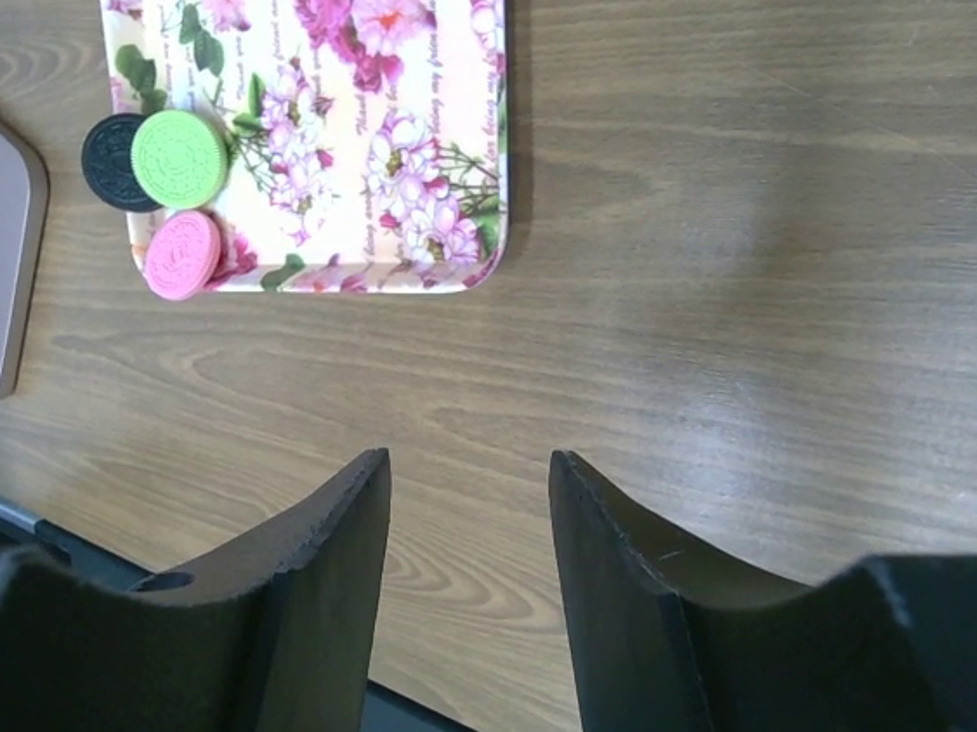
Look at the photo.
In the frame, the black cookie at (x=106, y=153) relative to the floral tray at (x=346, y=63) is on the left.
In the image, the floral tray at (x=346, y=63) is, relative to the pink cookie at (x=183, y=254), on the right.
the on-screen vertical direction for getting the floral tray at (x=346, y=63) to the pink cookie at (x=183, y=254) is down
